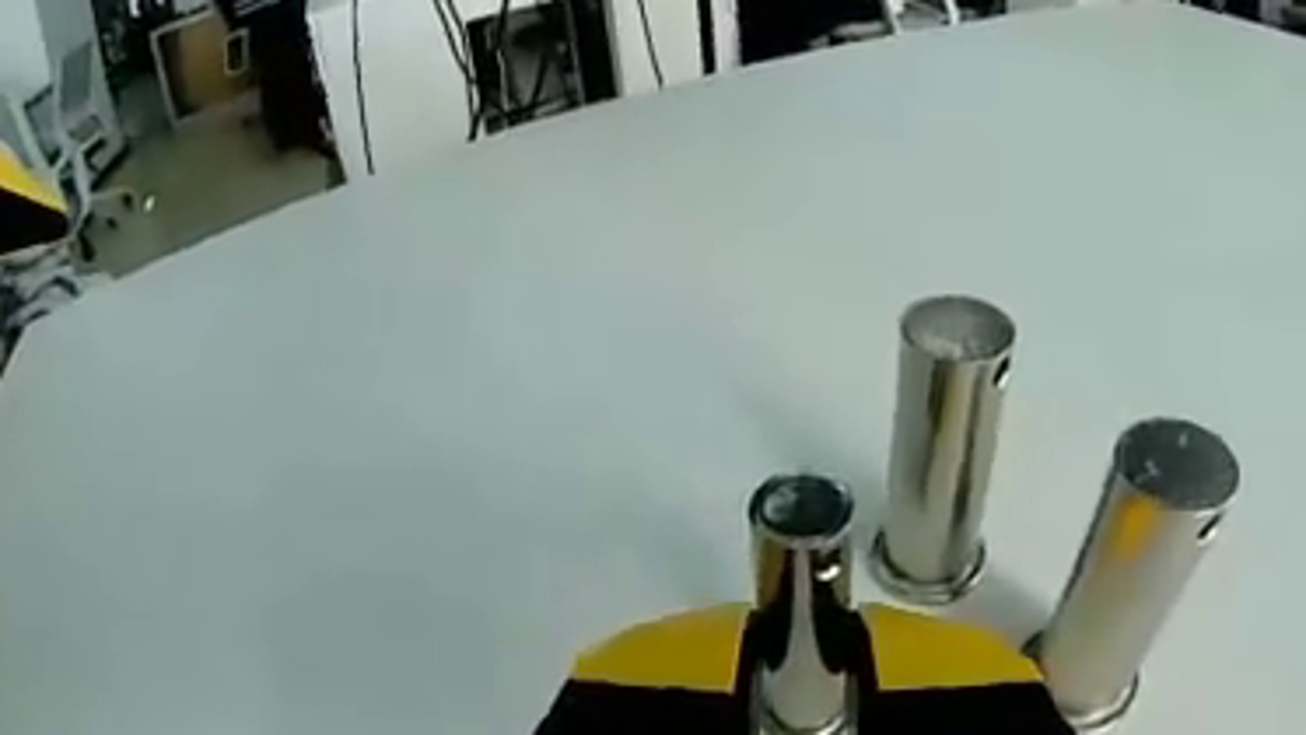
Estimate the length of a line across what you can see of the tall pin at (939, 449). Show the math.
Real size ≈ 1.9 cm
Endpoints: (891, 443), (992, 456)
Apparent size = √((992 − 891)² + (456 − 443)²) = 102 px
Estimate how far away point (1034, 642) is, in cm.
13.0
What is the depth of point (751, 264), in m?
0.27
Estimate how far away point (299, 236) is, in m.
0.32
